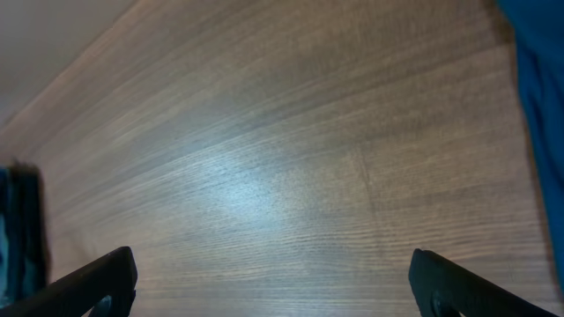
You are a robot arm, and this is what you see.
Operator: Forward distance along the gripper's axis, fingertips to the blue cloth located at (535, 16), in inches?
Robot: Looks like 4.8 in.
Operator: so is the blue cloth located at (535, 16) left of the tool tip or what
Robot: no
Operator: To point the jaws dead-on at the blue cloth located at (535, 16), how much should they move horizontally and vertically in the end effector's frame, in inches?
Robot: You'd move 6.1 in to the right and 3.1 in up.
